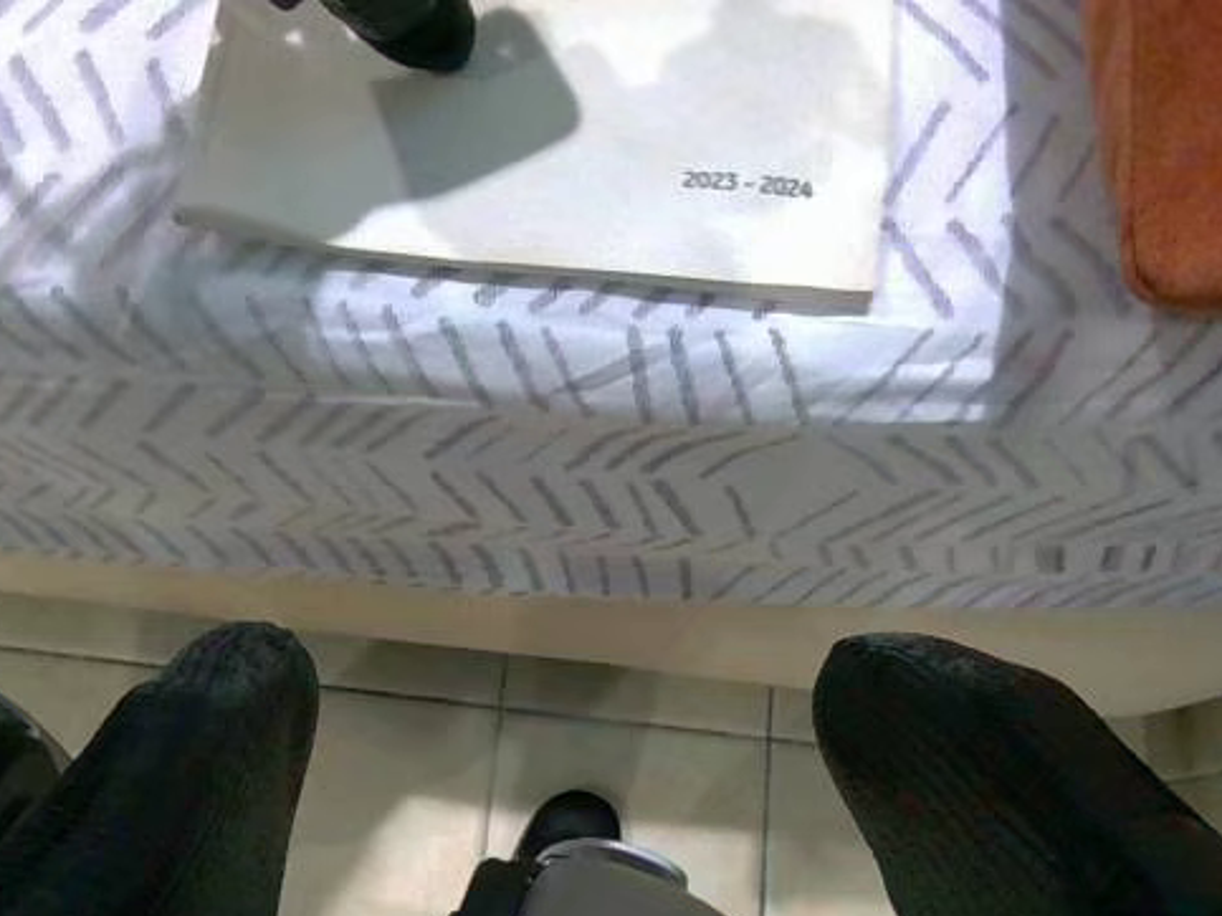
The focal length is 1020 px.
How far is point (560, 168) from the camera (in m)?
0.281
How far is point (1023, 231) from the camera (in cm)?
28.0
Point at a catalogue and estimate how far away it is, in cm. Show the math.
Pixel: (560, 140)
Endpoints: (188, 156), (891, 156)
Size in pixels = 891 − 188 = 703 px
Real size ≈ 19.6 cm
Distance = focal length × real size ÷ size in pixels = 1020 × 19.6 ÷ 703 = 28.4 cm
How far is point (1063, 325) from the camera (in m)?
0.283
